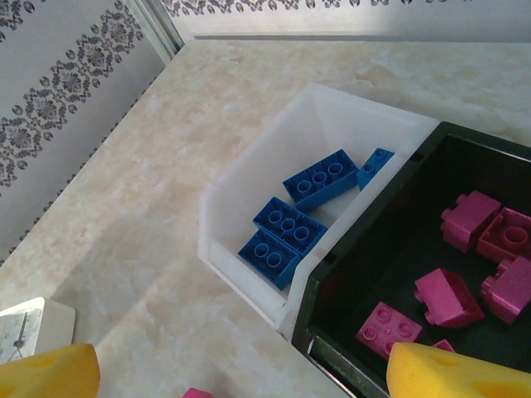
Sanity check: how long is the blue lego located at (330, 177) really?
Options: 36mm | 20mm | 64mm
64mm
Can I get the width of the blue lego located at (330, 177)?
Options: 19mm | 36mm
36mm
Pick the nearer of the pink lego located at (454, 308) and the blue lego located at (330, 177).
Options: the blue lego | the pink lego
the pink lego
